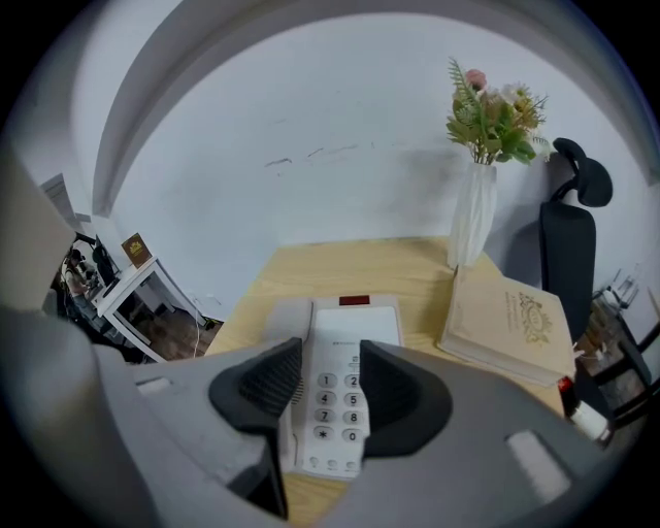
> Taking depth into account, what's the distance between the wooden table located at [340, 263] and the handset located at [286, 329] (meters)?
0.228 m.
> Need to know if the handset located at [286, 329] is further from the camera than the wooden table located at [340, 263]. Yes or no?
No.
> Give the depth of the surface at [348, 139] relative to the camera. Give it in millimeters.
303 mm.
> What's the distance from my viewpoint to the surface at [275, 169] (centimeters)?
37.0 cm.
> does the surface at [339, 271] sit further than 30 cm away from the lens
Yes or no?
Yes.
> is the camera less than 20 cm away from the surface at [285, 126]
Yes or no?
No.
